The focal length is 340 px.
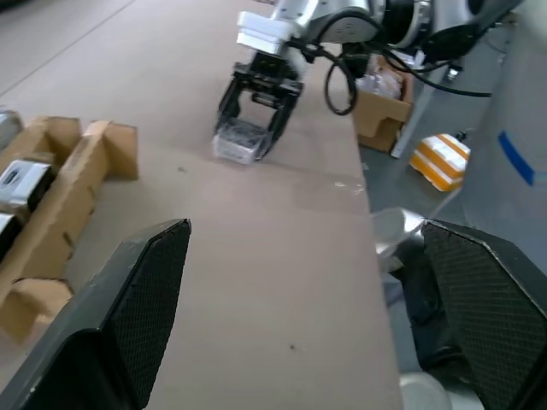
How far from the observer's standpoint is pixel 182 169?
296 millimetres

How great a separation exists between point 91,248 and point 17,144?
95 mm

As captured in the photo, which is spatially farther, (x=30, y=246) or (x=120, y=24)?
(x=120, y=24)

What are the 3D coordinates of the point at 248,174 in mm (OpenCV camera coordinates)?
(-23, -29, 307)

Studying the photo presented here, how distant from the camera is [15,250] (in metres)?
0.18

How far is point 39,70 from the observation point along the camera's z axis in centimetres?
37.7

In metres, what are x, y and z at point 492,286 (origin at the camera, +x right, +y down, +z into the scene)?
(0.046, 0.017, 0.071)

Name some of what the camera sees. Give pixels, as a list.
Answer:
- cardboard box [379,107]

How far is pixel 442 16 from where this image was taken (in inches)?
13.29

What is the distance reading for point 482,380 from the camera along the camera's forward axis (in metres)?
0.07

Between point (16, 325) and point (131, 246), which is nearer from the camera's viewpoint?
point (131, 246)

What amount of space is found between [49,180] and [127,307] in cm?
20.5

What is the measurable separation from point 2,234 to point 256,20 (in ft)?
0.83

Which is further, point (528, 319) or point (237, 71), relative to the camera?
point (237, 71)

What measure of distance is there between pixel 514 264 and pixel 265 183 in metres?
0.24

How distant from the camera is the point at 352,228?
28.3cm

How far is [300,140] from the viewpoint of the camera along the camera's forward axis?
36.2 centimetres

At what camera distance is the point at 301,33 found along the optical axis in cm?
31.7
